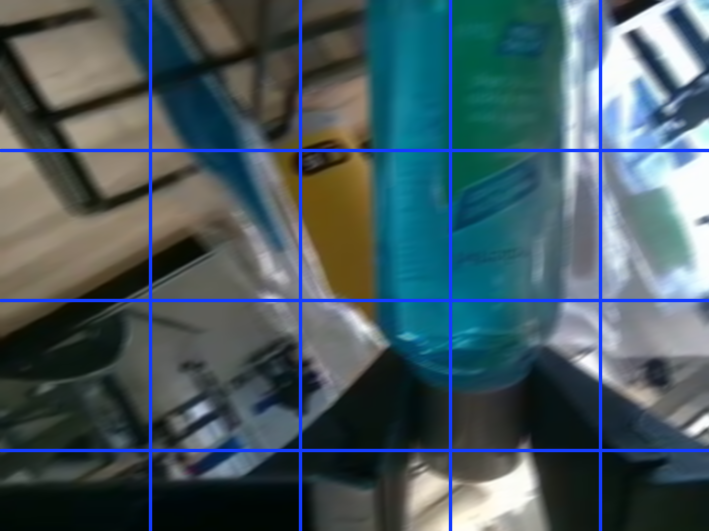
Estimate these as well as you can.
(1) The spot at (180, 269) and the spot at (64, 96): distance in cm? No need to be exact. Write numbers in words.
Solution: Twenty-three centimetres.
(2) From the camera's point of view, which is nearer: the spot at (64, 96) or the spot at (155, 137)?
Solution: The spot at (64, 96).
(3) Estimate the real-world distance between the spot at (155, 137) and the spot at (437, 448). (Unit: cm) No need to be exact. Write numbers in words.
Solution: Twenty-six centimetres.
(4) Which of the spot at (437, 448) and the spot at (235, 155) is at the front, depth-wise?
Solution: The spot at (437, 448).
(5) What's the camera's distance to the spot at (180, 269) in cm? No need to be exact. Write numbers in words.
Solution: Forty-five centimetres.
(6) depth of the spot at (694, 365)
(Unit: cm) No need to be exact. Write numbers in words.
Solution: Four hundred twenty-seven centimetres.
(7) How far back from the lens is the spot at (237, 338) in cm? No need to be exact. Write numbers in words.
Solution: Four hundred forty-three centimetres.
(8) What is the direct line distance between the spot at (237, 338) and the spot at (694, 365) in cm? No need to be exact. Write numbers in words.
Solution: Three hundred ninety-five centimetres.
